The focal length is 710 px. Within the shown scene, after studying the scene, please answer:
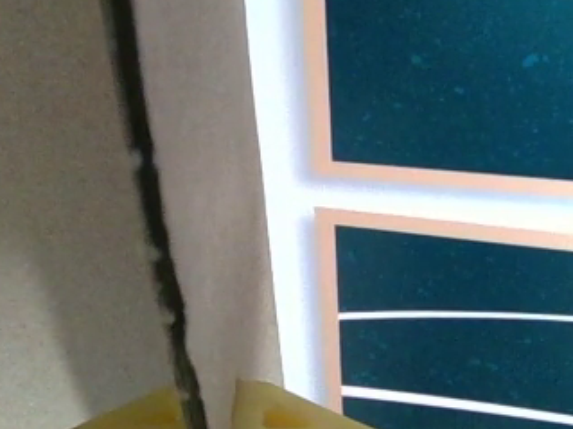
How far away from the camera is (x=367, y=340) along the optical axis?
45.5cm

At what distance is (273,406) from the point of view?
8.5cm

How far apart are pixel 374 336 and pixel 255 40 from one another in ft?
0.672

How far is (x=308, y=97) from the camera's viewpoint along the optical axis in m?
0.355

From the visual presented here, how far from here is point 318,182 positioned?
0.386m

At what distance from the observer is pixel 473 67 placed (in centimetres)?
32.6

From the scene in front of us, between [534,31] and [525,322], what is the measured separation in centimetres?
17.4

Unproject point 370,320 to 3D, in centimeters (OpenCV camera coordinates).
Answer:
(5.0, 6.3, 44.2)

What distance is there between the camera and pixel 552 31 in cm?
30.7

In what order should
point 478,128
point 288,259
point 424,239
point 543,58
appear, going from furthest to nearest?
1. point 288,259
2. point 424,239
3. point 478,128
4. point 543,58

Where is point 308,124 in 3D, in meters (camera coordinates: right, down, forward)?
(0.010, -0.046, 0.364)

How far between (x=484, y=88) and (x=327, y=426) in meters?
0.276

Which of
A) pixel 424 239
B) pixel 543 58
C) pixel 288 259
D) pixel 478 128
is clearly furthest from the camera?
pixel 288 259

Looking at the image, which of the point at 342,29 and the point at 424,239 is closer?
the point at 342,29

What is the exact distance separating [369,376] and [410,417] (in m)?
0.044

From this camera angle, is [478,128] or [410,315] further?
[410,315]

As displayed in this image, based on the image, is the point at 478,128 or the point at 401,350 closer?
the point at 478,128

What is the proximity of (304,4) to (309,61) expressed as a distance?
2.9 cm

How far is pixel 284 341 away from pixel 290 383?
0.042 metres

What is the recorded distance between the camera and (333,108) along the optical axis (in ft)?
1.165

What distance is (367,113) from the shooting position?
0.353 metres

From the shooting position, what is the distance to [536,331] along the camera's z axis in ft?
1.364

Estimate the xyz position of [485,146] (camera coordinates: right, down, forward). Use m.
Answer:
(0.094, -0.033, 0.350)
